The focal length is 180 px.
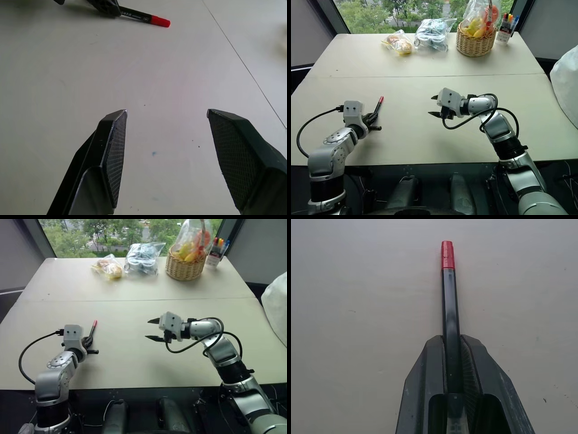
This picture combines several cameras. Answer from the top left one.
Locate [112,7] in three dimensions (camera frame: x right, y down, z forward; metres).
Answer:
(-0.045, -0.156, 0.272)

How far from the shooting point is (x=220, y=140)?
87 mm

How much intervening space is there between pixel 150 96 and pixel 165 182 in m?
0.10

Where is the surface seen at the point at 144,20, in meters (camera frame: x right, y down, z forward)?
(0.006, -0.144, 0.293)

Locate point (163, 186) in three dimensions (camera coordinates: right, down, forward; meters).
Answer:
(0.019, 0.071, 0.156)

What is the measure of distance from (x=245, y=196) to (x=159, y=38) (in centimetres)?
25.9

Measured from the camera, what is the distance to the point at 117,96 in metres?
0.21

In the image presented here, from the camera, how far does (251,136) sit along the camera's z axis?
0.07m

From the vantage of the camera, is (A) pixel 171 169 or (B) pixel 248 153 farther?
(A) pixel 171 169

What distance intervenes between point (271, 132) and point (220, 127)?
0.18m

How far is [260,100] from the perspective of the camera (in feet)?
0.82

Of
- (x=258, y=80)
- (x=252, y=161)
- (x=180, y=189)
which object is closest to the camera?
(x=252, y=161)

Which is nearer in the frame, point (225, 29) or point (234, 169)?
point (234, 169)

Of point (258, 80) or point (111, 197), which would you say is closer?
point (111, 197)

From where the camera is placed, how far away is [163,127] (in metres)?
0.19

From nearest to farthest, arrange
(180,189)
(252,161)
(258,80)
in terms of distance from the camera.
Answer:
(252,161), (180,189), (258,80)

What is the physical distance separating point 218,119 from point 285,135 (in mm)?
198

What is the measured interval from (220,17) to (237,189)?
0.38 m

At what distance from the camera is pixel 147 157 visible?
16.9 cm

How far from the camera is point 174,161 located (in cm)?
17.0

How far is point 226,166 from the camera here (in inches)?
3.14

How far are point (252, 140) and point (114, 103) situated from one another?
156mm

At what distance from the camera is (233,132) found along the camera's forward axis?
0.240ft
